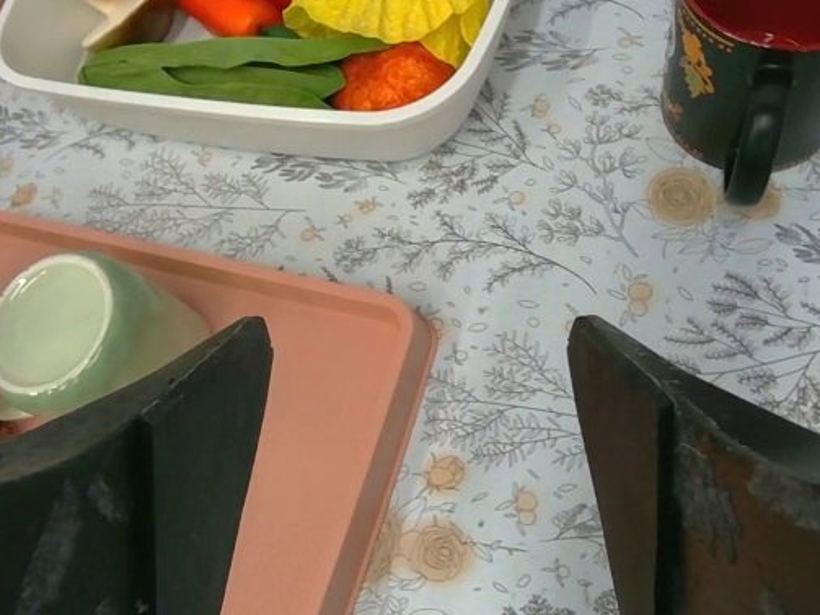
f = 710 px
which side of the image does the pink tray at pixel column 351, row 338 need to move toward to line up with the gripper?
Right.
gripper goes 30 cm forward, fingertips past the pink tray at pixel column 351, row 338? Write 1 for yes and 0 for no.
1
